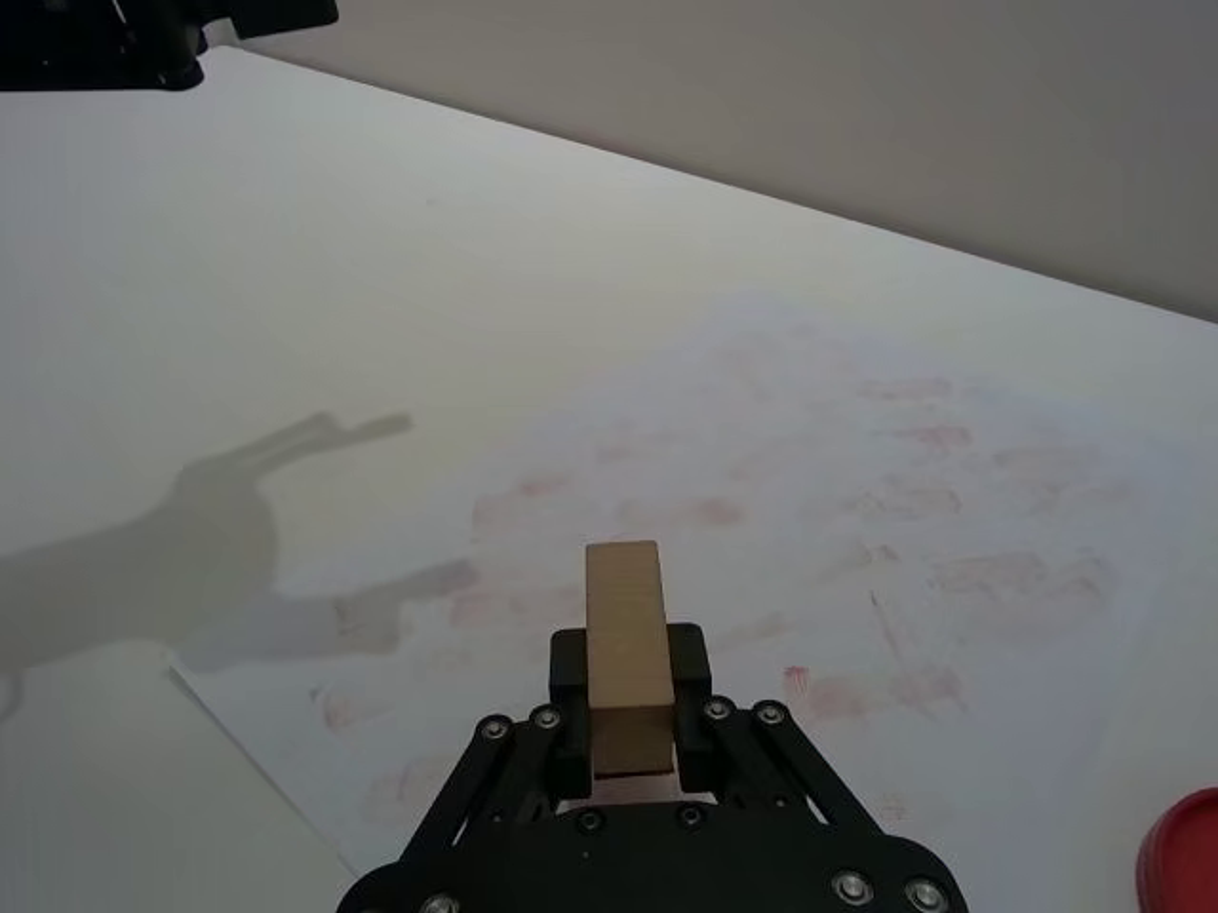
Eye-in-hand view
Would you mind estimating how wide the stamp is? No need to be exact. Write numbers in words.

Two centimetres

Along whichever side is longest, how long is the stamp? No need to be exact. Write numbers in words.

Five centimetres

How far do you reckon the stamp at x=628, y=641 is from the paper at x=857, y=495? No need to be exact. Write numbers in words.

Fourteen centimetres

